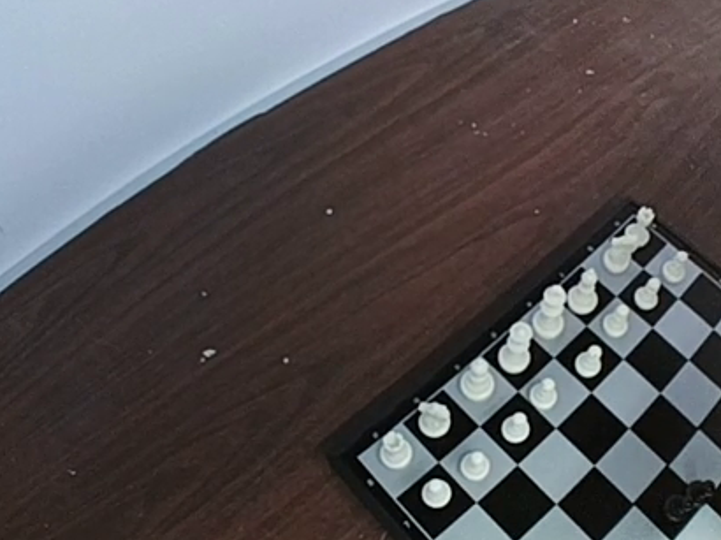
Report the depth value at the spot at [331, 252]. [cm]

Around 42.6 cm

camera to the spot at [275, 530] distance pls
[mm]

Around 323 mm

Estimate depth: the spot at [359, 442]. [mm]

Around 332 mm

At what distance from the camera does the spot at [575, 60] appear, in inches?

Around 20.3 in

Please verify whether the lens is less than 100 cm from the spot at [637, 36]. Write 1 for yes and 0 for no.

1

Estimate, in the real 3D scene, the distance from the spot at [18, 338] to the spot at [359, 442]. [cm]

Around 29.0 cm

